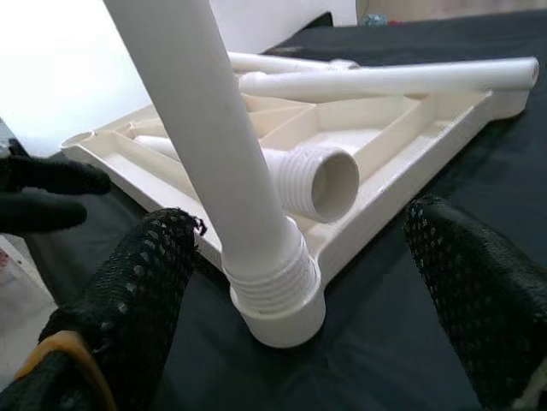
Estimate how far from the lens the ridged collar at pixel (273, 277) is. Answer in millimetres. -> 161
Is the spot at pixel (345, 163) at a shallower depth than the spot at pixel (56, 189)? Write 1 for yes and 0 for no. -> 1
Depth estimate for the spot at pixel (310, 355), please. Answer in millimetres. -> 177
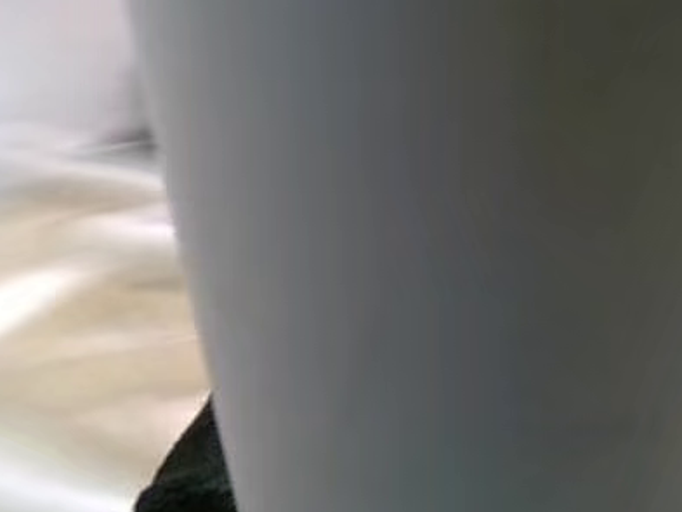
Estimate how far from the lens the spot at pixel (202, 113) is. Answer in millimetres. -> 49
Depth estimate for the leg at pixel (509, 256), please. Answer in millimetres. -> 42
